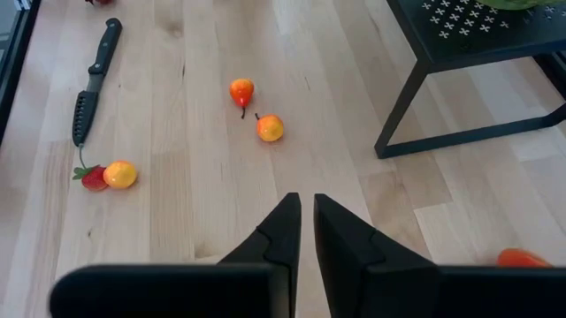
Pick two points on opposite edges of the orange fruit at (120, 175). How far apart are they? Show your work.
Physical span ≈ 2.9 cm
Edges: (120, 161), (120, 187)
Span in pixels = 187 - 161 = 26 px
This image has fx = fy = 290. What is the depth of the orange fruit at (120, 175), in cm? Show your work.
Depth = focal length · physical span / span in pixels = 290 · 2.9 / 26 = 32.3 cm
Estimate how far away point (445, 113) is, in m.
0.360
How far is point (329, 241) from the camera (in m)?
0.084
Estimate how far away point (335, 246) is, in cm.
7.8
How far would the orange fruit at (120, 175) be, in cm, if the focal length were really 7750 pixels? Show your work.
Depth = focal length · physical span / span in pixels = 7750 · 2.9 / 26 = 864.4 cm
